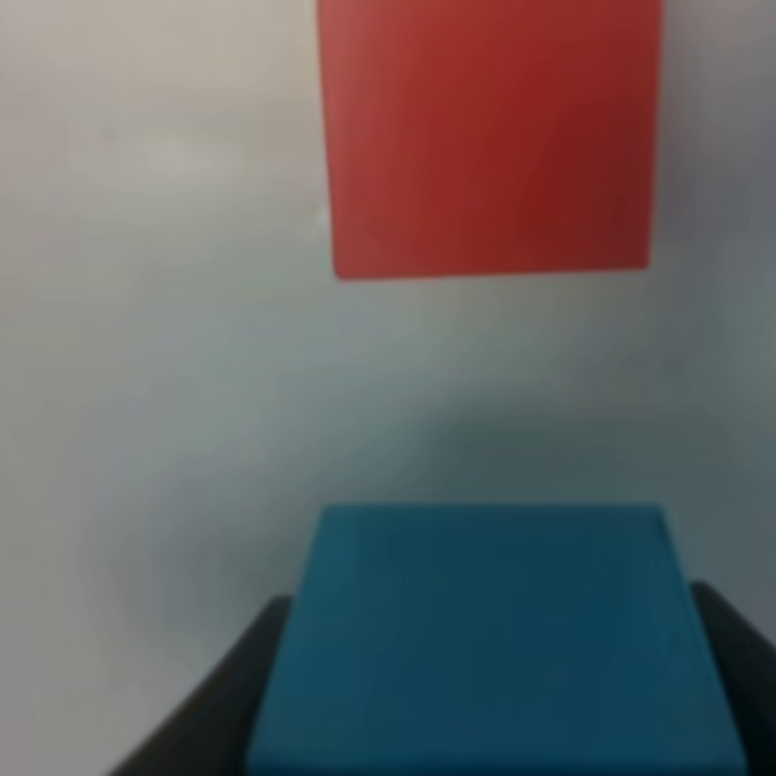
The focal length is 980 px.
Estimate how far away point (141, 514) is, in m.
0.187
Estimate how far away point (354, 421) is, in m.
0.183
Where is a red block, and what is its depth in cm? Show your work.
Position in the image: (493, 122)
Endpoints: (327, 139), (653, 139)
Size in pixels = 653 − 327 = 326 px
True size ≈ 4.1 cm
Distance = focal length × true size ÷ size in pixels = 980 × 4.1 ÷ 326 = 12.3 cm
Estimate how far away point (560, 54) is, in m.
0.121
